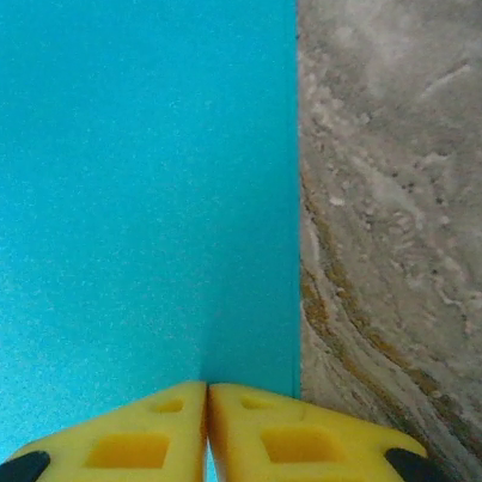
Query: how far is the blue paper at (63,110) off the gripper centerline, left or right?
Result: Left by 1.1 inches
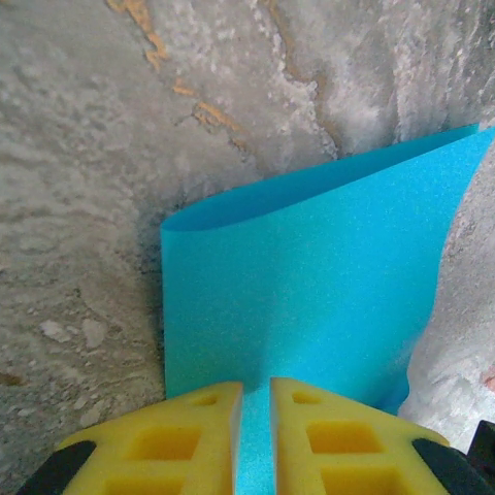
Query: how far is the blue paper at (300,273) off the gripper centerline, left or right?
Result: Right by 0.4 inches
